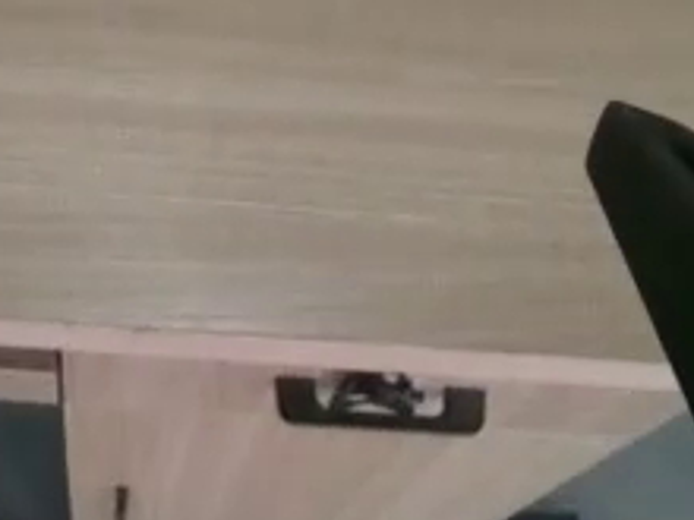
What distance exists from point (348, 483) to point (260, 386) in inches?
8.50

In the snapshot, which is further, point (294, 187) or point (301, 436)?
point (301, 436)

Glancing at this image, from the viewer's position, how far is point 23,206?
1.476 ft

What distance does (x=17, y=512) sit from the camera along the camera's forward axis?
3.442 ft

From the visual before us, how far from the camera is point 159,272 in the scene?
0.455 metres

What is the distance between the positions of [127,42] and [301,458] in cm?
30.0

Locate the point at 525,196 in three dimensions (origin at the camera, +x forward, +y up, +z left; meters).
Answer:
(0.524, 0.031, -0.081)

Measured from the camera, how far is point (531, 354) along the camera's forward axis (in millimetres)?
489

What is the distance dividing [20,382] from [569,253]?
0.282m

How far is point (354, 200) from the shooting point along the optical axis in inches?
19.60

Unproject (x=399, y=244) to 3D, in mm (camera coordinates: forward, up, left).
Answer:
(494, 8, -21)

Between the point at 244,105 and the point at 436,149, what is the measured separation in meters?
0.095

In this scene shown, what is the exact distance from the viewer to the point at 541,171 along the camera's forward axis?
0.533m

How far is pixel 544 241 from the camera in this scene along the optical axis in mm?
517

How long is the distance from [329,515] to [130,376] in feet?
1.135

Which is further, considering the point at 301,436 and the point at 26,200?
the point at 301,436

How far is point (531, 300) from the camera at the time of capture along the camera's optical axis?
50.0 cm

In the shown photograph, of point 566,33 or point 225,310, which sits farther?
point 566,33

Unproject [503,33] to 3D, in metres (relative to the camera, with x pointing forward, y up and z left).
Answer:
(0.564, 0.119, -0.077)

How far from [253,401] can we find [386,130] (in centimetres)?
16.3

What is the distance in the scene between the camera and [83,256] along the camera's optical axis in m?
0.447
